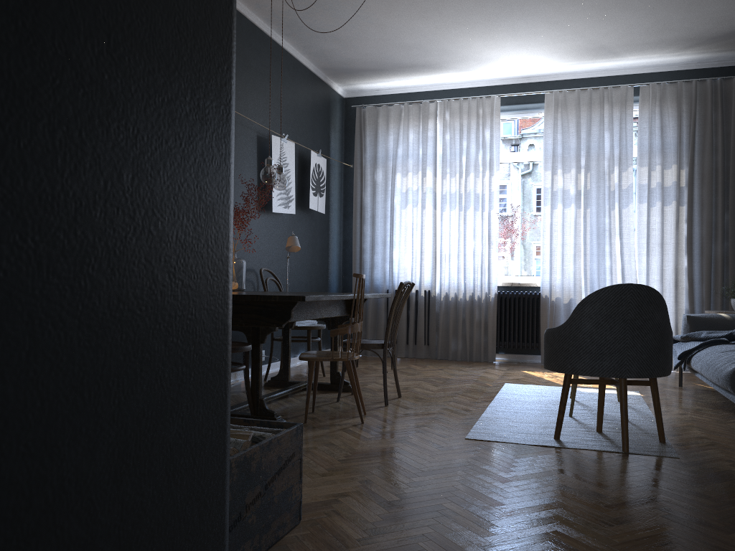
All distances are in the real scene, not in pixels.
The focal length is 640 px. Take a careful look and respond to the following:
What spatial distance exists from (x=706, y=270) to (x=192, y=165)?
585 cm

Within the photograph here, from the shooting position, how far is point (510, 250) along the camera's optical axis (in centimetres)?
673

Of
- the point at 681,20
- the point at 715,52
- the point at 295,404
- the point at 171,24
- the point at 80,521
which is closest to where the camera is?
the point at 80,521

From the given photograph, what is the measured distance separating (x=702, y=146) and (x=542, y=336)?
7.68 feet

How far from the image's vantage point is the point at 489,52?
237 inches

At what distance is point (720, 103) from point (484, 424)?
14.1 feet

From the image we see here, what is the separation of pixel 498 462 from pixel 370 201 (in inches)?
180

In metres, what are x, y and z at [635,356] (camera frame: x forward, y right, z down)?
(3.04, 1.28, 0.34)

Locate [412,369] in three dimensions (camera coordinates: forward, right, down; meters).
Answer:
(6.00, 0.42, 0.79)

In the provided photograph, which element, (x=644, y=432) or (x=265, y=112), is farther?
(x=265, y=112)

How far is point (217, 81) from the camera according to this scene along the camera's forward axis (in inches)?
56.0

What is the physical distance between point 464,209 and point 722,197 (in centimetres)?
241

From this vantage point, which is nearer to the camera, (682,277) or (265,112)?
(265,112)

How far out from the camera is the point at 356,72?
6.63 m

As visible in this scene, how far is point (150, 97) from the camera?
1201mm

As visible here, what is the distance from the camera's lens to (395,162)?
6962mm

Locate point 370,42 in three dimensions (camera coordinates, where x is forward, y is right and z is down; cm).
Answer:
(581, 3, -222)

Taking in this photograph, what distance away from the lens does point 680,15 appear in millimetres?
5134

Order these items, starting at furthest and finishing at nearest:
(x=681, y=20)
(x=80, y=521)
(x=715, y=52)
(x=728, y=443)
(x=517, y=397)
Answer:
(x=715, y=52) > (x=681, y=20) > (x=517, y=397) > (x=728, y=443) > (x=80, y=521)

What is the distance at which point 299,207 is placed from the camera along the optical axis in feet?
20.4

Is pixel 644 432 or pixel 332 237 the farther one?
pixel 332 237

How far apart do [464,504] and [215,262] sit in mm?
1385

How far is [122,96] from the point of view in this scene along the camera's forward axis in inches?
44.4
